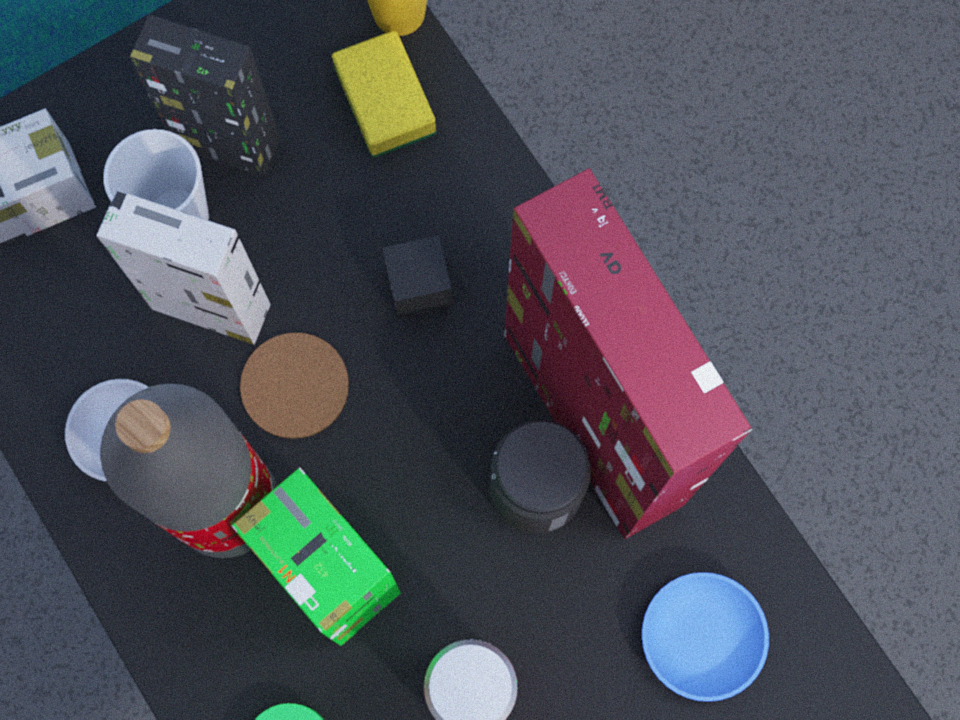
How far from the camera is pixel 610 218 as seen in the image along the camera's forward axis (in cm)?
92.3

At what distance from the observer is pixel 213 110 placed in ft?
3.740

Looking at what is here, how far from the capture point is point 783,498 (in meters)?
1.982

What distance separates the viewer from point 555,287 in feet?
3.050

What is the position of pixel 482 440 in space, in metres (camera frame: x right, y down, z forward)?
(0.002, 0.066, 1.198)

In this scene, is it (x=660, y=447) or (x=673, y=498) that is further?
(x=673, y=498)

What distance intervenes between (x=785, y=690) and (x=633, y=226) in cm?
103.6

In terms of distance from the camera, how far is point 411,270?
3.888ft

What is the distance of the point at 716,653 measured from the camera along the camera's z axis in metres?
1.151

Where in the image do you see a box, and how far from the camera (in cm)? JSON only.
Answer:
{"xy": [317, 557], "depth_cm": 101.9}

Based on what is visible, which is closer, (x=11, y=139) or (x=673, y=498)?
(x=673, y=498)

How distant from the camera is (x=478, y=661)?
1033 millimetres

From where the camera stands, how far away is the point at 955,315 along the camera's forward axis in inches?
80.64

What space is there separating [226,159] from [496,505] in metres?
0.377

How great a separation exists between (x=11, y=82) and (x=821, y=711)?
0.965m

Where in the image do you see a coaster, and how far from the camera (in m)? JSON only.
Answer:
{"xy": [294, 385], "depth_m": 1.205}

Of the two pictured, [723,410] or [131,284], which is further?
[131,284]

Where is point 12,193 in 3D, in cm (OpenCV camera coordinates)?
(-37.6, -13.4, 117.3)

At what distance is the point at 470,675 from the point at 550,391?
238 mm
